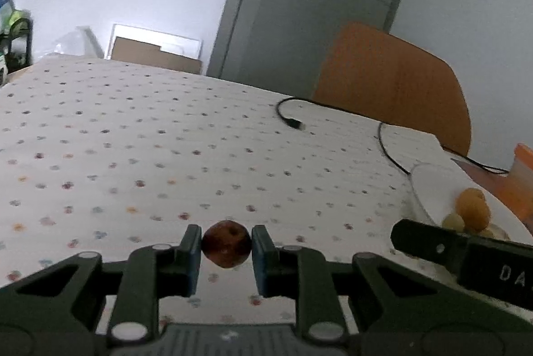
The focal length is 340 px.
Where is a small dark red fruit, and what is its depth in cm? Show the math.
Pixel: (225, 242)
Edges: (210, 260), (244, 226)
Size in the image = sqrt((244 - 210)**2 + (260 - 226)**2) = 48 px
Real size ~ 2.1 cm
Depth = focal length * real size / size in the image = 340 * 2.1 / 48 = 14.9 cm
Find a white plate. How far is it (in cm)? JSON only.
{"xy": [438, 187], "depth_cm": 34.0}
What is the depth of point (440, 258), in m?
0.16
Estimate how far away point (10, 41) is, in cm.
132.8
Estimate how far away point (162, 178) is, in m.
0.27
